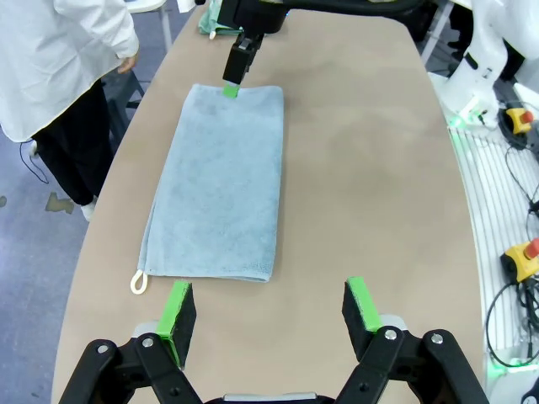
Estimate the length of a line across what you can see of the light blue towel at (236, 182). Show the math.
Actual size ≈ 17.5 cm
Endpoints: (161, 177), (279, 185)
Apparent size = √((279 - 161)² + (185 - 177)²) = 118 px
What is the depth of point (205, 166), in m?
0.447
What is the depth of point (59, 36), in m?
0.468
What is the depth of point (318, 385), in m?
0.319
